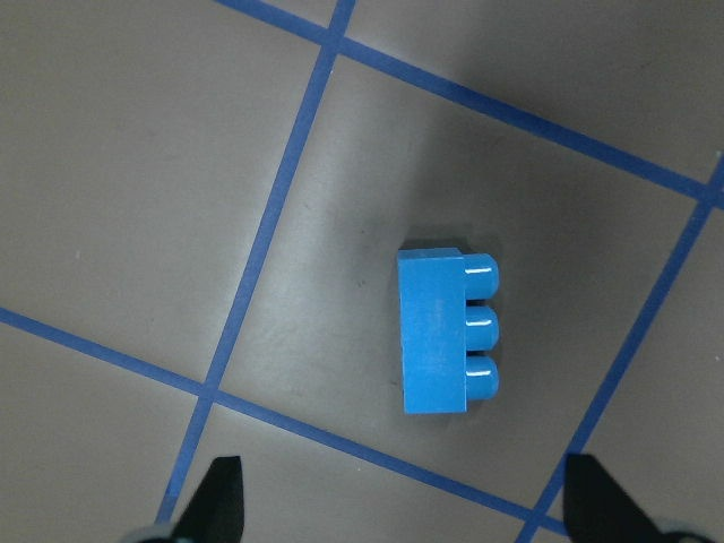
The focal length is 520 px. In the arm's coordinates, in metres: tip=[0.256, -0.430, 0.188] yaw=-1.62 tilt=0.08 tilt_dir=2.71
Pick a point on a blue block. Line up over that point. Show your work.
Blue block: pixel (444, 376)
Going straight down, the gripper lands at: (394, 310)
Gap right in the image ≈ 0.028 m
Gap up in the image ≈ -0.032 m
Image right, in the arm's axes = (cos(yaw), sin(yaw)) = (cos(-1.62), sin(-1.62)) = (-0.049, -0.999)
Image up, in the arm's axes = (-sin(yaw), cos(yaw)) = (0.999, -0.049)
Move = gap right × image right + gap up × image up = 0.028 × (-0.049, -0.999) + (-0.032) × (0.999, -0.049) = (-0.033, -0.026) m
Goal = tip + move = (0.256, -0.430) + (-0.033, -0.026) = (0.223, -0.456) m
Length of the move = √((-0.033)² + (-0.026)²) = 0.042 m
Lined up to begin with (within 0.02 m)? 0.042 ≥ 0.02, so no
